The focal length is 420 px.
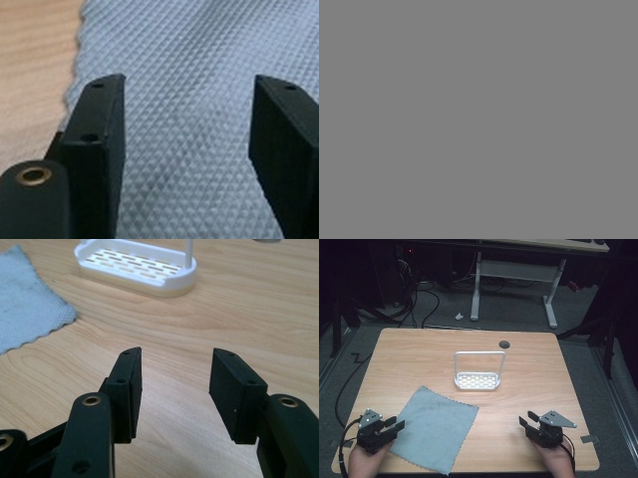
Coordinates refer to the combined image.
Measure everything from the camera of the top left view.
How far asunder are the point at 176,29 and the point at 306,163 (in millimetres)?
108

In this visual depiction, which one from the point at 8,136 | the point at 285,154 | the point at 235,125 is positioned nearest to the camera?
the point at 285,154

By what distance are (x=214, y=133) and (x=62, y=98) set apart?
5.7 cm

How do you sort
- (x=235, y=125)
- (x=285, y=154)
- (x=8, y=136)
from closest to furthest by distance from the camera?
(x=285, y=154), (x=8, y=136), (x=235, y=125)

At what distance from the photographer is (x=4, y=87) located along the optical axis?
5.66 inches

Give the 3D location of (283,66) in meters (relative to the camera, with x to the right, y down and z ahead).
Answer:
(0.052, -0.023, 0.175)

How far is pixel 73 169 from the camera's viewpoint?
0.249ft

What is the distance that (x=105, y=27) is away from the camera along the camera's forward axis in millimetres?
164

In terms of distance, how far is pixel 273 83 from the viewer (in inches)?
3.76

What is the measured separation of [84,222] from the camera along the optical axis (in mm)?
80

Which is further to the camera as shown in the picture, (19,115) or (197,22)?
(197,22)

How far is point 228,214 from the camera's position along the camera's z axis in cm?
13.9

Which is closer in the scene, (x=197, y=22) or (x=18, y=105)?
(x=18, y=105)

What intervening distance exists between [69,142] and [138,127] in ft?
0.242

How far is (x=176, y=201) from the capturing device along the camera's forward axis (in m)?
0.138

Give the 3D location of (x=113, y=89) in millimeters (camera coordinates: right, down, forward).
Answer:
(-11, -7, 94)

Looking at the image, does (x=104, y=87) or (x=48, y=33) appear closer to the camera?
(x=104, y=87)

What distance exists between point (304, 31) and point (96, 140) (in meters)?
0.140

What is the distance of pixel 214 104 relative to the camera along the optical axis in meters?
0.160

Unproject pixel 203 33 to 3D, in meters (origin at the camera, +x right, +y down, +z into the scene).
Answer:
(0.018, -0.036, 0.173)

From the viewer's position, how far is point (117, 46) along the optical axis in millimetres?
161

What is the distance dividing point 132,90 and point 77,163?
8.2cm

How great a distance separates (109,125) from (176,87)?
82 mm
